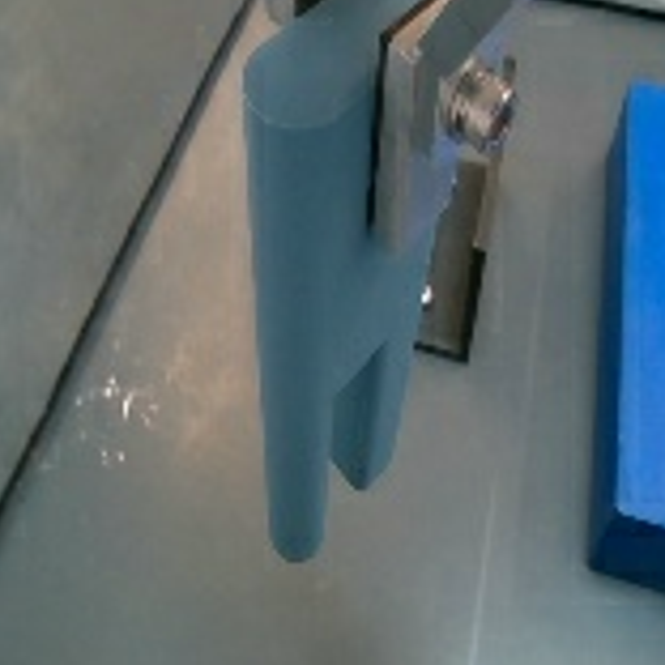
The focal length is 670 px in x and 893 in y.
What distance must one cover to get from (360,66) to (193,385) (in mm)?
287

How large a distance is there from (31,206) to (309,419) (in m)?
0.287

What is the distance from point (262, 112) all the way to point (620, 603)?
288mm

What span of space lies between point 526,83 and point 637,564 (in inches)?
11.26

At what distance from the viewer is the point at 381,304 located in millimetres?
171

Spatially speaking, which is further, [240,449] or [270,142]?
[240,449]

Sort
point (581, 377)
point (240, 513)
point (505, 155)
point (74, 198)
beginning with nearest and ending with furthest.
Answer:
point (240, 513) < point (581, 377) < point (74, 198) < point (505, 155)

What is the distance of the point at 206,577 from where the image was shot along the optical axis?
0.338m

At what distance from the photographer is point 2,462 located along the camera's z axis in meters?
0.355

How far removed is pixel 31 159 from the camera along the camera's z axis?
39.7 centimetres

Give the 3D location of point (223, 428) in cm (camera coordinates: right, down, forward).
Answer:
(-6.1, 4.0, 37.6)

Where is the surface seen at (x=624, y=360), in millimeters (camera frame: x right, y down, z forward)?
(142, 10, 327)

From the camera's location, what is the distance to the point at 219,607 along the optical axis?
331mm

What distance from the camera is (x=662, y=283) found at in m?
0.348

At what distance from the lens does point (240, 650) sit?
1.055ft

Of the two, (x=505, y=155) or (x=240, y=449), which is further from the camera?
(x=505, y=155)

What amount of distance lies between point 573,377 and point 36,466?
30.4 centimetres

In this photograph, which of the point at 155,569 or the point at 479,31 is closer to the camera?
the point at 479,31

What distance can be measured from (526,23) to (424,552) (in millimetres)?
345

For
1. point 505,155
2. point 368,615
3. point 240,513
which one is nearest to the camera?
point 368,615

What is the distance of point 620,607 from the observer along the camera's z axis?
32.5cm

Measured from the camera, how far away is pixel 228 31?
0.530 m

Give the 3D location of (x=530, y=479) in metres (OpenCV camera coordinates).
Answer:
(0.104, 0.058, 0.356)
